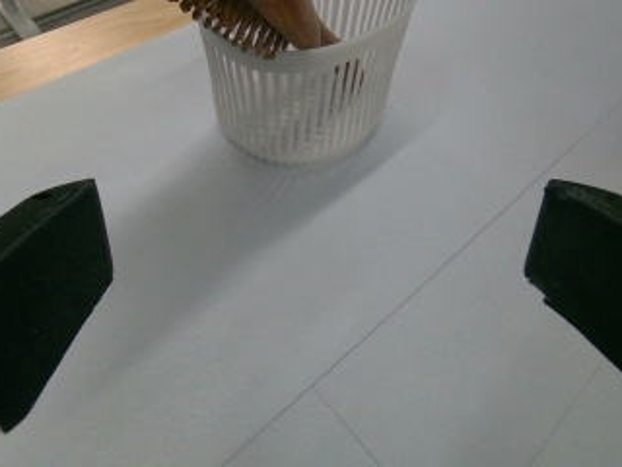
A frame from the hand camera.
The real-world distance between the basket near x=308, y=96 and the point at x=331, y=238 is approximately 8.5 cm.
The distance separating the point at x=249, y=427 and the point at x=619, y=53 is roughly 44.5 cm.
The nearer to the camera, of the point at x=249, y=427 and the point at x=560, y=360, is the point at x=249, y=427.
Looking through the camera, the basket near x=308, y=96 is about 23.2 cm away.
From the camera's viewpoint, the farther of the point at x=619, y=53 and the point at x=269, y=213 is the point at x=619, y=53.
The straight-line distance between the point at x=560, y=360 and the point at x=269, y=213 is 18.3 cm.
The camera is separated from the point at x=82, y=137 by 28.8 cm.
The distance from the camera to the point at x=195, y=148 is 29.1 cm.
